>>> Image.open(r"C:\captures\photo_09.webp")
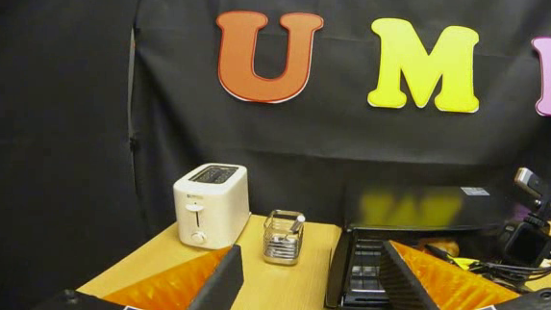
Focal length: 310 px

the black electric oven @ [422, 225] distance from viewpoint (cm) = 36.1
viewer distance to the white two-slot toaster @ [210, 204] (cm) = 57.1
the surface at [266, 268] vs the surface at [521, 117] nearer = surface at [266, 268]
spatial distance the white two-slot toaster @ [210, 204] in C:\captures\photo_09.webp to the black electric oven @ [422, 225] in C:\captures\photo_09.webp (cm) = 37.4
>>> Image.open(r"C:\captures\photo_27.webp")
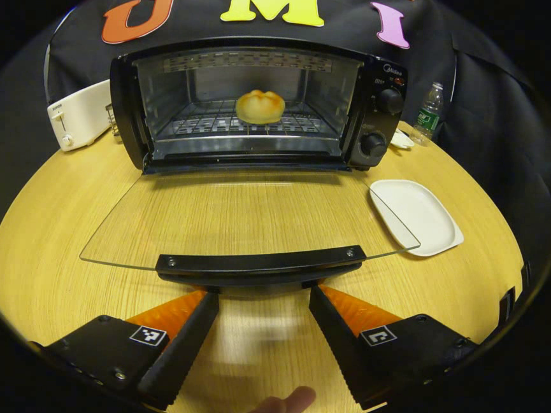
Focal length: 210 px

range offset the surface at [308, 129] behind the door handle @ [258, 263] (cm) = 14.4
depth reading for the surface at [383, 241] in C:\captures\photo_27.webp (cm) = 19.7
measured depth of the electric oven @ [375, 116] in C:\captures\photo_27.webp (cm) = 19.9
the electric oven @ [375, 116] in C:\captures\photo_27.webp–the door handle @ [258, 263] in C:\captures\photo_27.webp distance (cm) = 22.1
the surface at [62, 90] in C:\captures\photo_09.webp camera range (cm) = 63.5
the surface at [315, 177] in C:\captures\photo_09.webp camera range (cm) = 84.7
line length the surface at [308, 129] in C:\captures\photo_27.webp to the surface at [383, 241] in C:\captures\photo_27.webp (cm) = 19.3
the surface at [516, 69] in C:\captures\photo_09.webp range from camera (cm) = 67.7
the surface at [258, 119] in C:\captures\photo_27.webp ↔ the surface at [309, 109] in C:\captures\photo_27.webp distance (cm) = 14.3
